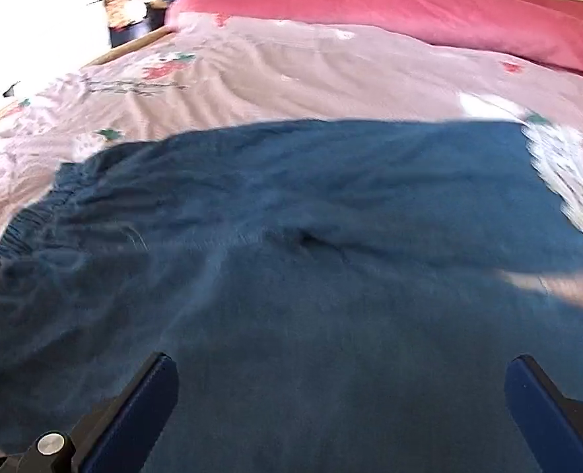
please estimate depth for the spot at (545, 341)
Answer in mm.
The depth of the spot at (545, 341) is 180 millimetres.

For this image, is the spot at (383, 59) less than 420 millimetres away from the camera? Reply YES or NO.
NO.

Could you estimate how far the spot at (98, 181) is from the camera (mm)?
In this image, the depth of the spot at (98, 181) is roughly 332 millimetres.

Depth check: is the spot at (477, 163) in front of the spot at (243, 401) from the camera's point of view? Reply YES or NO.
NO.

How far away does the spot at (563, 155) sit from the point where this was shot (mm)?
The image puts the spot at (563, 155) at a depth of 331 millimetres.

